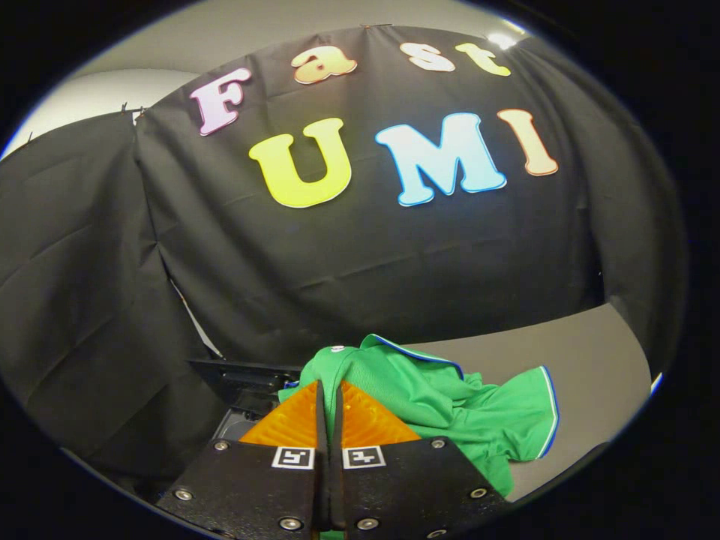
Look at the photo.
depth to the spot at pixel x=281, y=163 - 659 mm
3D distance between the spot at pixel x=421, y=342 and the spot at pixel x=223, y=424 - 706 mm
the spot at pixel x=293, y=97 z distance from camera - 569 mm
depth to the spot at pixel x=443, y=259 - 732 mm
